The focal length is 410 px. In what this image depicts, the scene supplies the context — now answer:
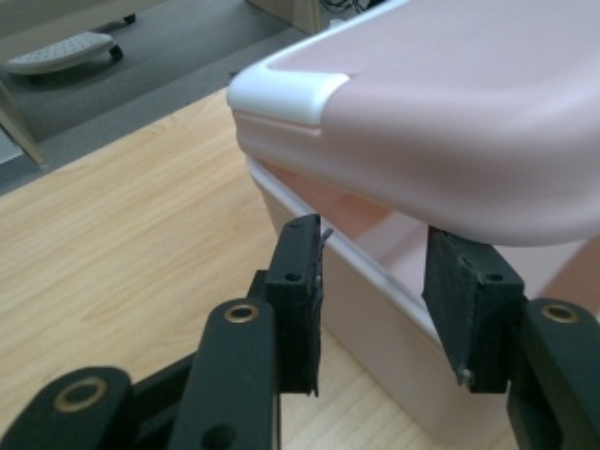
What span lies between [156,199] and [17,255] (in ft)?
0.38

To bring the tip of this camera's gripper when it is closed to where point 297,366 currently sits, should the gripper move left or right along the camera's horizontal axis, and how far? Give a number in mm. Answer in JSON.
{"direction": "left", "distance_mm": 19}

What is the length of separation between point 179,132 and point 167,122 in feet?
0.08

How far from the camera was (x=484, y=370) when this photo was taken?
76mm

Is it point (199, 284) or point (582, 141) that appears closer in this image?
point (582, 141)

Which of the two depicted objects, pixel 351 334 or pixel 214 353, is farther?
pixel 351 334

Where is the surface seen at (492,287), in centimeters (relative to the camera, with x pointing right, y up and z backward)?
(3.5, -1.1, -7.1)

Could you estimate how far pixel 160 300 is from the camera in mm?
298

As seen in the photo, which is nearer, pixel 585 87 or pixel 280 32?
pixel 585 87

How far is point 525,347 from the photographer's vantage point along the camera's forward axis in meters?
0.07

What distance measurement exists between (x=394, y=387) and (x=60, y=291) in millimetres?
254

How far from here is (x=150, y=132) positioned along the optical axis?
427 mm

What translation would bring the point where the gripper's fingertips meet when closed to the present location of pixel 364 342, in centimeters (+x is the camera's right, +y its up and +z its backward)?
(1.5, -5.3, -9.5)

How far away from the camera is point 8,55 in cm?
119.4

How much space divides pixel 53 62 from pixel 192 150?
159.6cm

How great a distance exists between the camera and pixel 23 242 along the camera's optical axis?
35.4 centimetres

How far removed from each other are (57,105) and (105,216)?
1522 mm

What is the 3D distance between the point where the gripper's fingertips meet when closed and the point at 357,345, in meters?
0.13

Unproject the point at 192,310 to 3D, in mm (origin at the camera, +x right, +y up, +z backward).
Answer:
(-74, -60, -290)

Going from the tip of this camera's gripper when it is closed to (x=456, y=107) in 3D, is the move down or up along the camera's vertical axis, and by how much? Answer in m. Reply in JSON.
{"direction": "up", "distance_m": 0.031}

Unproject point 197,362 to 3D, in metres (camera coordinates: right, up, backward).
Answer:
(-0.015, -0.020, -0.061)

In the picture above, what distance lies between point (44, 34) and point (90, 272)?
1.21 m

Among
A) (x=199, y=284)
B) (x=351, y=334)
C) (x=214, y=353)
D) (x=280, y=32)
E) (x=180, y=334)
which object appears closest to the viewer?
(x=214, y=353)

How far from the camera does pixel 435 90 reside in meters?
0.08

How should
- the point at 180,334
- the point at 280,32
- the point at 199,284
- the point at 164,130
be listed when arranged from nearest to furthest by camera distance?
the point at 180,334
the point at 199,284
the point at 164,130
the point at 280,32

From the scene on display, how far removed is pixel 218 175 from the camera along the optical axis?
373 millimetres

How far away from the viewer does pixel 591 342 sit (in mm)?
58
